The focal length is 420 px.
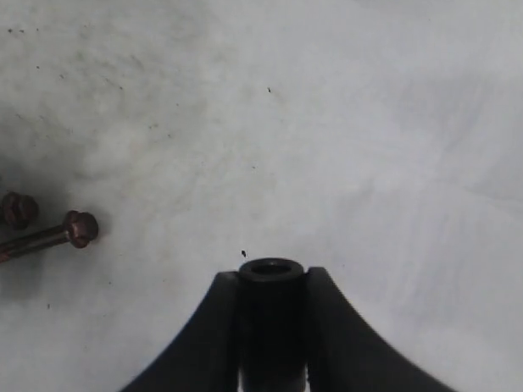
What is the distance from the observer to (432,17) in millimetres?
217

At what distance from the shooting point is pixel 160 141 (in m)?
0.22

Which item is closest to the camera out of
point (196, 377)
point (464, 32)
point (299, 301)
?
point (196, 377)

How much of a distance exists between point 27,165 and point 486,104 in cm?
24.3

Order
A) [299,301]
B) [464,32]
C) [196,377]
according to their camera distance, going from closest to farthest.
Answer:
[196,377]
[299,301]
[464,32]

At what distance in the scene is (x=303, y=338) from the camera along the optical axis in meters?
0.10

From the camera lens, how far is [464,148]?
0.21m

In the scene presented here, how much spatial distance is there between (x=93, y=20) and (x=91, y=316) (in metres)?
0.16

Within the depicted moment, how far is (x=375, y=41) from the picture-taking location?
0.719ft

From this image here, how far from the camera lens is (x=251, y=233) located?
0.22 m

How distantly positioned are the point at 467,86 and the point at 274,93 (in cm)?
10.0

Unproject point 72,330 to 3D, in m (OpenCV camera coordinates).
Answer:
(-0.097, 0.069, 0.221)

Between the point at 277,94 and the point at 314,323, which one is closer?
the point at 314,323

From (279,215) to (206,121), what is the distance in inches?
2.51

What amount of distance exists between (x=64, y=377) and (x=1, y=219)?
0.09 m

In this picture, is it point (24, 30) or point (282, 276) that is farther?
point (24, 30)

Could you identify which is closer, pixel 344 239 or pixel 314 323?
pixel 314 323

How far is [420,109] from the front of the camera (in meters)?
0.22

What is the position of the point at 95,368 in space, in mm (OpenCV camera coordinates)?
(-85, 88, 220)

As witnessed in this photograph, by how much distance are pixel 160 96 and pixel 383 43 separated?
12.3cm

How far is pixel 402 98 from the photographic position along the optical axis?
0.22 meters

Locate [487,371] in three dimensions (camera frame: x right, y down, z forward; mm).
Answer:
(110, 86, 207)

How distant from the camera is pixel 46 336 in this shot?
0.22 meters
